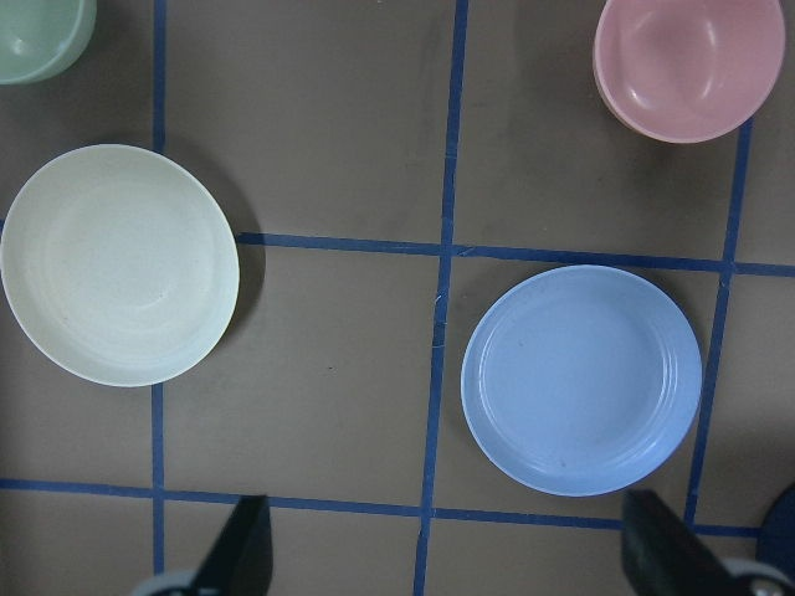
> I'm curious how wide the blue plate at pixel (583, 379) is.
20.1 centimetres, roughly.
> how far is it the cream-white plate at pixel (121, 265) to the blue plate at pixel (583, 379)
That's roughly 40.7 centimetres.
